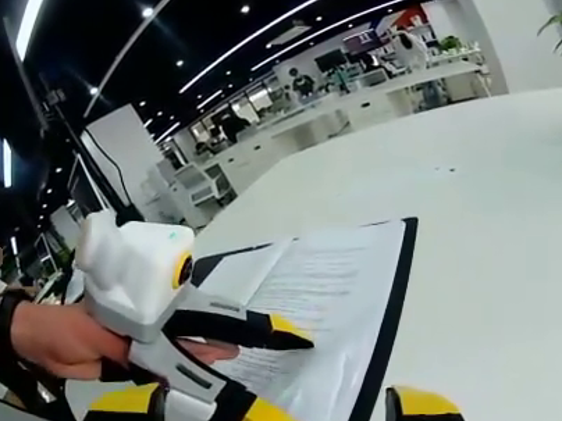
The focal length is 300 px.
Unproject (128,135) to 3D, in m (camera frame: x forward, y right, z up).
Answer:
(4.430, -2.530, 1.378)

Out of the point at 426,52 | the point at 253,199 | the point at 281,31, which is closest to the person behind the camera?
the point at 253,199

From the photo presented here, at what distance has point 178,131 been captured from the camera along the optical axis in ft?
17.931

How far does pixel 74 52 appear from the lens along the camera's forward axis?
2587mm

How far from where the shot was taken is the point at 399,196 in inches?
17.74

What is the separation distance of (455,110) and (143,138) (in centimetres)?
488.3

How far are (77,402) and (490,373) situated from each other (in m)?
0.606

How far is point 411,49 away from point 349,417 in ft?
15.218

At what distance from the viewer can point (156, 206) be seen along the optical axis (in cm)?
428.2

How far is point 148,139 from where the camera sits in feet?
15.241

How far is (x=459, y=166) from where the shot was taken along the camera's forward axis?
44.5 centimetres

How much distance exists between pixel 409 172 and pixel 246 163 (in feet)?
8.372

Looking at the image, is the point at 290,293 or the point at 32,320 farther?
the point at 290,293

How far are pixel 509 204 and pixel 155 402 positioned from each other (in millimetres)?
400

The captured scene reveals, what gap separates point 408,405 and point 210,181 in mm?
3449

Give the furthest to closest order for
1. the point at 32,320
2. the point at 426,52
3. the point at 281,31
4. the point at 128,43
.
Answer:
the point at 281,31
the point at 426,52
the point at 128,43
the point at 32,320

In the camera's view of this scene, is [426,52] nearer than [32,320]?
No

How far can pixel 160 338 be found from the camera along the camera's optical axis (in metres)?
0.172

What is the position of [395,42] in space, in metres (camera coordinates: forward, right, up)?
(3.682, 1.699, 2.613)

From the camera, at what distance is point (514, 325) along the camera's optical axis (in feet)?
0.538

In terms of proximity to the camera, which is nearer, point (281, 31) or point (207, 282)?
point (207, 282)

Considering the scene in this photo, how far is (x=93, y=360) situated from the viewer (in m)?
0.168

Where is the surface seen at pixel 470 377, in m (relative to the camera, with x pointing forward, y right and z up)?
(0.151, 0.138, -0.110)
